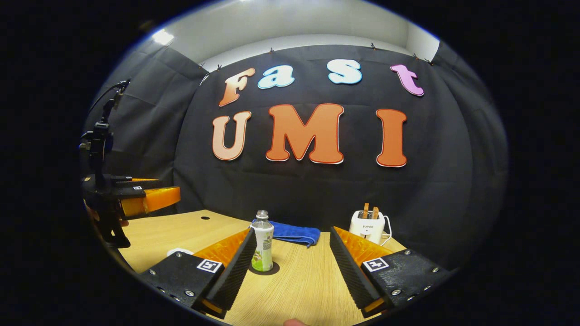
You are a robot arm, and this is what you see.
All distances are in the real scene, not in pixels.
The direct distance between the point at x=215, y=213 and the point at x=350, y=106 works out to 994 millimetres.
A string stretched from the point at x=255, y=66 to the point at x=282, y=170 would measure 907 millimetres.
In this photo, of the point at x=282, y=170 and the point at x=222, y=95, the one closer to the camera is the point at x=282, y=170.
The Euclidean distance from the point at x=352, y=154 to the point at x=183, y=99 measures 1280 millimetres.
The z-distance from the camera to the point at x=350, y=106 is 597 millimetres.
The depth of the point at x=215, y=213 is 748 millimetres.
